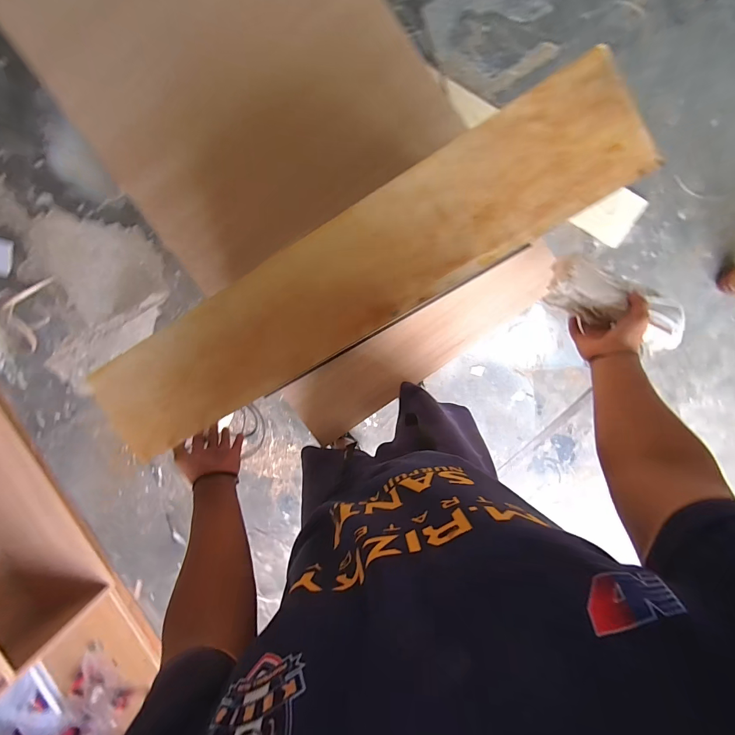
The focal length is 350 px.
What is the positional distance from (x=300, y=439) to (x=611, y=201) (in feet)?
4.49

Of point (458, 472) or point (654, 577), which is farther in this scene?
point (458, 472)

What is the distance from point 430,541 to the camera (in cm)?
25.6

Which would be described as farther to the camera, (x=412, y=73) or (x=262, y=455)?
(x=262, y=455)

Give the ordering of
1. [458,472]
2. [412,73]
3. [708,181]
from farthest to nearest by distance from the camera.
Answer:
1. [708,181]
2. [412,73]
3. [458,472]

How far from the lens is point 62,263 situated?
4.533 ft

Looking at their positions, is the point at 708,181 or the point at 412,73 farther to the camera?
the point at 708,181

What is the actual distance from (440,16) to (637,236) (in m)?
0.98

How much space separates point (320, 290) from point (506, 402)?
1.08 metres

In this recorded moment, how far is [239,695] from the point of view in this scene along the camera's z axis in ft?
0.63

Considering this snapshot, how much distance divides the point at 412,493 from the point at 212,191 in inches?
31.63

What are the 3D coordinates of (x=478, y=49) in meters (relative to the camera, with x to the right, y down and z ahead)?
(0.359, -1.027, 1.139)

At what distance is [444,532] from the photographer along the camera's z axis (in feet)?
0.85

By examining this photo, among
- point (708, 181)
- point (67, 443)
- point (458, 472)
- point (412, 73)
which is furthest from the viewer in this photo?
point (67, 443)

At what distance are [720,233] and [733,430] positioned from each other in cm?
68.9

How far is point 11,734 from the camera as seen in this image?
5.010 feet

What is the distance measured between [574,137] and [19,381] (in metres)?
2.03

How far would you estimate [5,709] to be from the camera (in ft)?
4.85

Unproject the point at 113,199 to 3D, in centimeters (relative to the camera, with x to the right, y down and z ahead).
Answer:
(-98.2, -64.9, 136.3)

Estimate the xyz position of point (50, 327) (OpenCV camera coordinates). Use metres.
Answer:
(-1.288, -0.162, 1.432)

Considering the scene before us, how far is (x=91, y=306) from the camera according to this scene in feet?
4.60

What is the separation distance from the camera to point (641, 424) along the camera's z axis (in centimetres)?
38.1

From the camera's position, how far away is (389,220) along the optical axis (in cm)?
39.4
